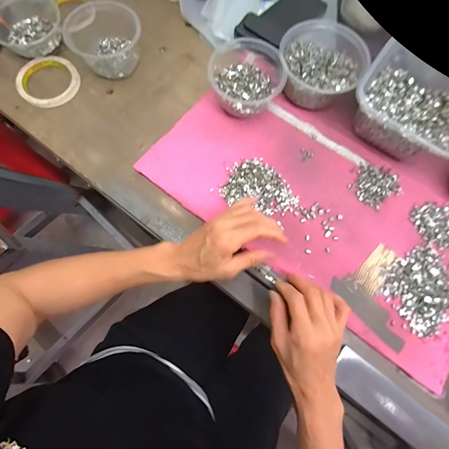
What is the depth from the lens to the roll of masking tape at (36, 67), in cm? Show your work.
Edge pixels: (14, 82), (80, 82)
Real size parallel to the image plane: about 11.3 cm
Size in the image = 80 - 14 = 66 px
Focal length: about 250 px
Distance from the camera = focal length * real size / size in the image = 250 * 11.3 / 66 = 42.8 cm
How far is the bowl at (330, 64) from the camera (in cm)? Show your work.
Edge pixels: (280, 59), (371, 59)
Real size parallel to the image plane: about 14.9 cm
Size in the image = 371 - 280 = 91 px
Distance from the camera = focal length * real size / size in the image = 250 * 14.9 / 91 = 40.9 cm
